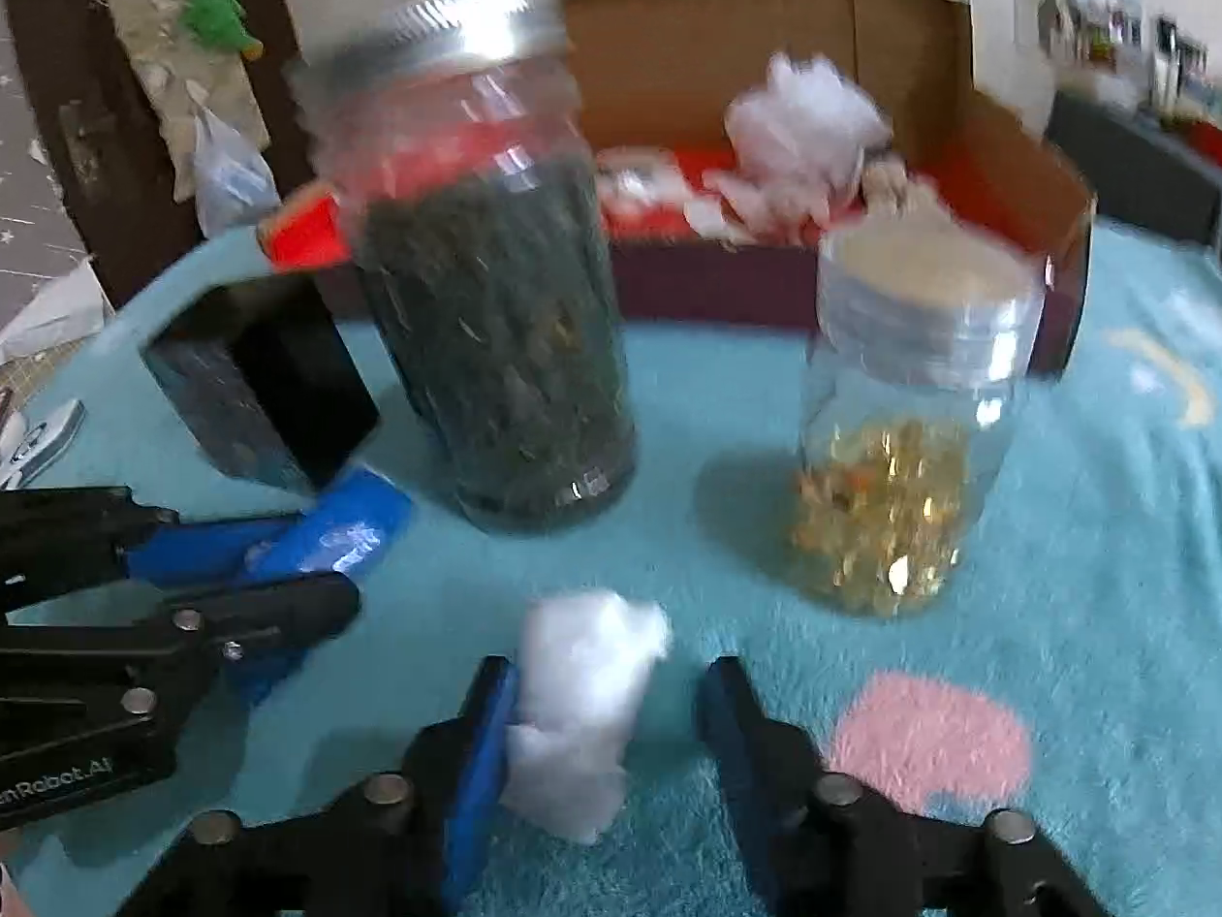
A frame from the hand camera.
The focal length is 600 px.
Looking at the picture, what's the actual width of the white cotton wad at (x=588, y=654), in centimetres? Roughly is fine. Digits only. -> 2
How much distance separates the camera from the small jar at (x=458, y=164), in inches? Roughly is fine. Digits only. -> 4
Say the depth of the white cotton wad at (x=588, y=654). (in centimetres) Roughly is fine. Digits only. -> 11
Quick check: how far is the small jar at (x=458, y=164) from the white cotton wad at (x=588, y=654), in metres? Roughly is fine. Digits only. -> 0.09
